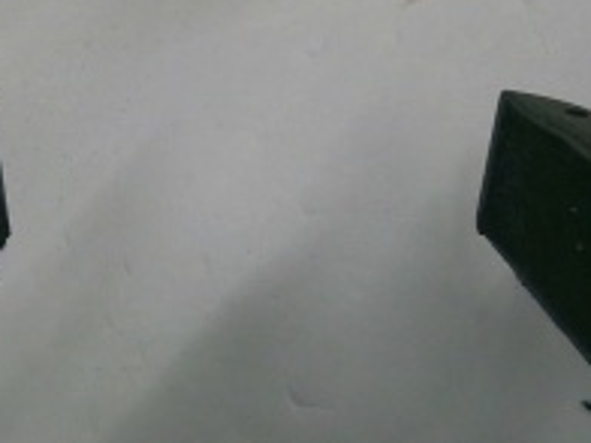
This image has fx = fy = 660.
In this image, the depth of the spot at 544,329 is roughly 11.2 cm.
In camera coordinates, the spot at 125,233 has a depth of 13.7 cm.
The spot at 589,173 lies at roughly 8.3 cm from the camera.
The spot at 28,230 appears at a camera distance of 14.4 cm.
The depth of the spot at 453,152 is 12.9 cm.
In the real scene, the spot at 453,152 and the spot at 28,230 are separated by 9.3 cm, point to point.
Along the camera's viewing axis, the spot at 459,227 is 12.2 cm out.
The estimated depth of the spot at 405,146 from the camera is 13.2 cm.
